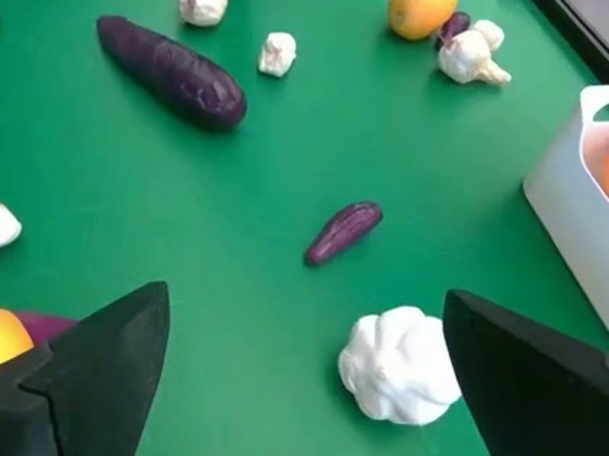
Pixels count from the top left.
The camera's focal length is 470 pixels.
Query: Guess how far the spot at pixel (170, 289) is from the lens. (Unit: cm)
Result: 26.5cm.
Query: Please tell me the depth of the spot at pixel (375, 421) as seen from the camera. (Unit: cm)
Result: 24.7cm.
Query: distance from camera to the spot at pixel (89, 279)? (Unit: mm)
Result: 257mm.
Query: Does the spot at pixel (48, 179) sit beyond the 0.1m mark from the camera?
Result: Yep.
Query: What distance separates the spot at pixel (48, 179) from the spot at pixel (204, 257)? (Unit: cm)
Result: 11.5cm.
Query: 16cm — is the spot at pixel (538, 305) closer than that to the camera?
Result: Nope.
